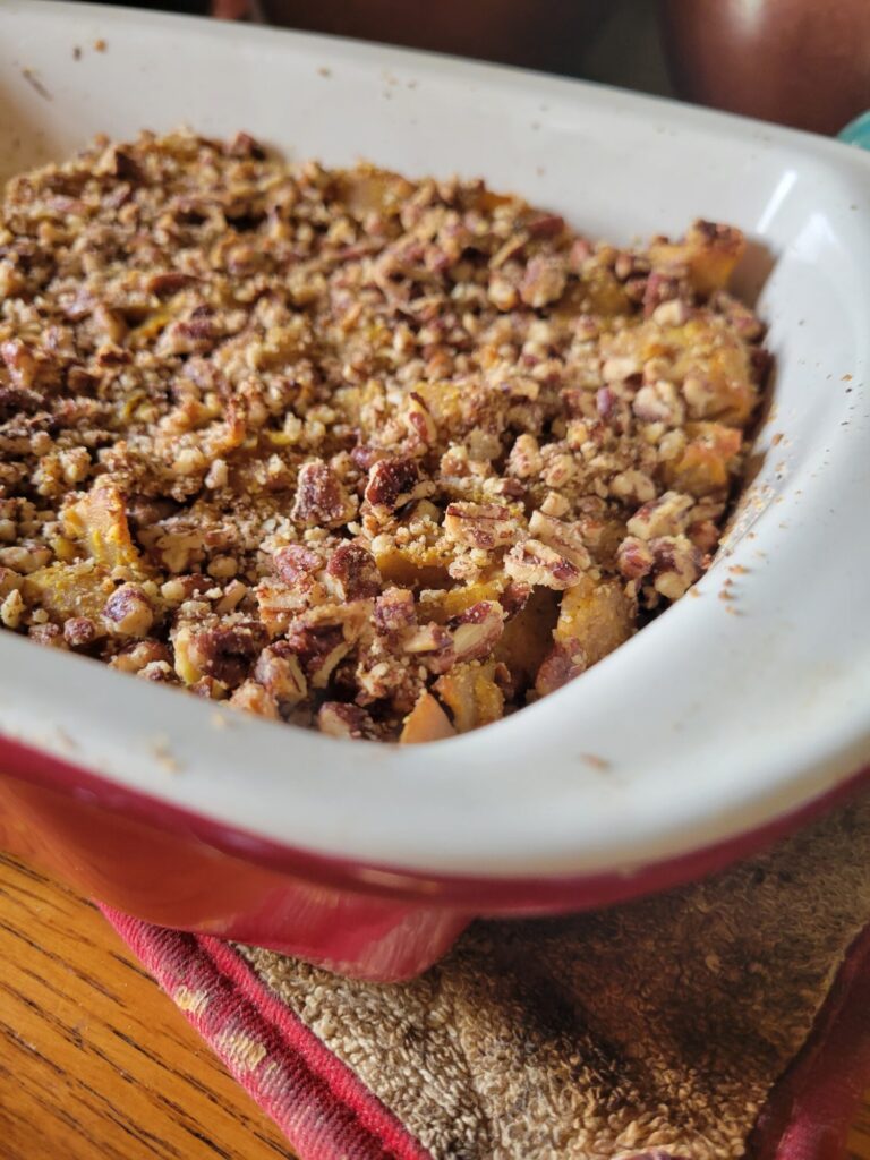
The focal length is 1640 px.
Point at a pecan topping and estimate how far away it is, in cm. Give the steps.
Location: (480, 525)
Edge pixels: (444, 519), (519, 530)
Size in the image = √((519 - 444)² + (530 - 519)²) = 76 px
Actual size ≈ 1.4 cm
Depth = focal length · actual size / size in the image = 1640 · 1.4 / 76 = 30.2 cm
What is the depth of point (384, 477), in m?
0.32
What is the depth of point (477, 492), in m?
0.32
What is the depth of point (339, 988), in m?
0.30
